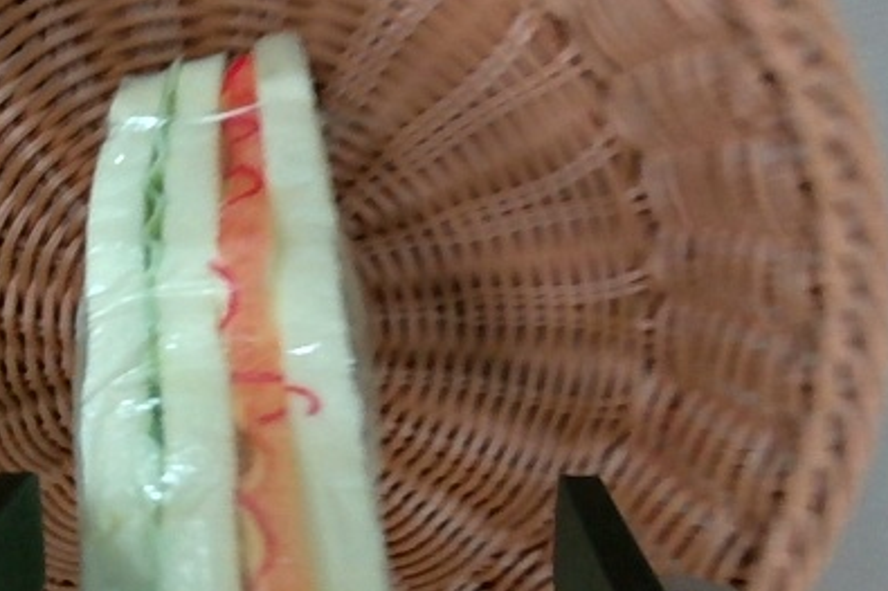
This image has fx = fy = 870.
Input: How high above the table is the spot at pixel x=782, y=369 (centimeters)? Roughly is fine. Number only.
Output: 4
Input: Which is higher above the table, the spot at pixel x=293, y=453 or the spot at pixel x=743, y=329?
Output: spot at pixel x=293, y=453
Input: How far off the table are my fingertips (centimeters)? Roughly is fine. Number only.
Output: 8
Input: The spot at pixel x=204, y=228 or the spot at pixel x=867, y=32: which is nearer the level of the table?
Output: spot at pixel x=867, y=32
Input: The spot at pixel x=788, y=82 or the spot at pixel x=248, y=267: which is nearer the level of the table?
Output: spot at pixel x=788, y=82
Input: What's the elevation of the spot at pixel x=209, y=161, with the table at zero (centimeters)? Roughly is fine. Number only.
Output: 5
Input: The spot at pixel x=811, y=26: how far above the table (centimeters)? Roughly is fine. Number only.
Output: 5
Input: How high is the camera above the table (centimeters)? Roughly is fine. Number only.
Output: 22
